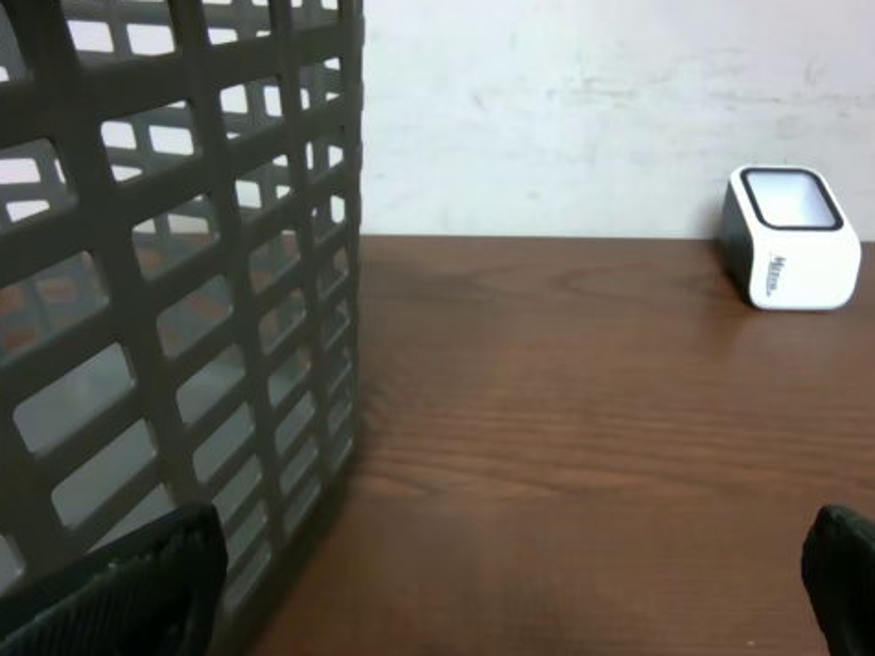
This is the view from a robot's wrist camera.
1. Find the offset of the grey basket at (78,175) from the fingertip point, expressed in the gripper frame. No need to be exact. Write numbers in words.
left: eighty-two millimetres, up: forty-eight millimetres, forward: forty-four millimetres
